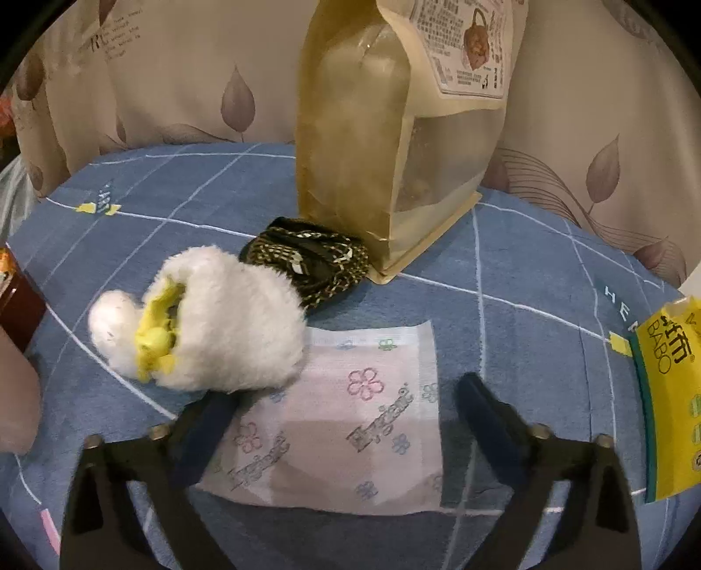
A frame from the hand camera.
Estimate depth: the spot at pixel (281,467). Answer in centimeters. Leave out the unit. 8.7
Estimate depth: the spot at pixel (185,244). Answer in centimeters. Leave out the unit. 16.7
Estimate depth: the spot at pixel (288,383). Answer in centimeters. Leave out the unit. 10.8
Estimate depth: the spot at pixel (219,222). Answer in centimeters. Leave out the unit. 18.3
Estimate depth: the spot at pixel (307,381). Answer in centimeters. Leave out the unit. 10.9
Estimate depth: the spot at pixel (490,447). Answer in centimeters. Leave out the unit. 7.4
